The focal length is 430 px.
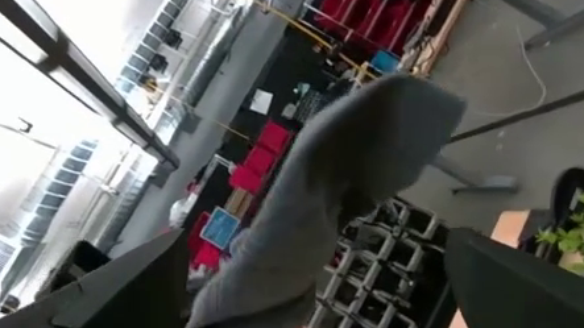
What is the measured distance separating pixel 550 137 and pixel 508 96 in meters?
0.753

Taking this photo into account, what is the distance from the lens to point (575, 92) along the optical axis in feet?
7.786

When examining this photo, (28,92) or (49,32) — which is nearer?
(49,32)

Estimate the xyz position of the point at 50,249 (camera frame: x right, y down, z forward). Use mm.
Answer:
(-2679, 951, 4546)

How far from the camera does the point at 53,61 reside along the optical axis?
6.887 ft

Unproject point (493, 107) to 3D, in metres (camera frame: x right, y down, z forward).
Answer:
(1.461, -0.410, 3.155)

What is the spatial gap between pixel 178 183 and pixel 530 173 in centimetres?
384.2

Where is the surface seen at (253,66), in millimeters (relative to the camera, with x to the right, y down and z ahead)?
(-489, -1220, 5352)

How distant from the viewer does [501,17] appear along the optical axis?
3.907m

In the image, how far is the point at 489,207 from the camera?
2.535 meters

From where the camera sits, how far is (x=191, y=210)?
465.6cm

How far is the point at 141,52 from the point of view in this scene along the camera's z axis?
13.984 feet

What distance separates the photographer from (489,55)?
3.706 metres

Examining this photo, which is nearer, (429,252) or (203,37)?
(429,252)

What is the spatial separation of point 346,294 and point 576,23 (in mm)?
2202

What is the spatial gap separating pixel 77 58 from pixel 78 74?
11.6 cm

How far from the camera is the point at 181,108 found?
492.7 centimetres

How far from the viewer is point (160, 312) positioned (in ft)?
0.278

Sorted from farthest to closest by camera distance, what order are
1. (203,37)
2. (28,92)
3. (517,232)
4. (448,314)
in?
(203,37) > (28,92) > (448,314) > (517,232)

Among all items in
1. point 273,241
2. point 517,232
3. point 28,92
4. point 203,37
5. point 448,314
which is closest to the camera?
point 273,241

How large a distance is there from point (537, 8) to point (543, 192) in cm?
137.1

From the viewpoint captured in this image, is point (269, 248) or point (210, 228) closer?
point (269, 248)

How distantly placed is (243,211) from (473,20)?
3.560 m
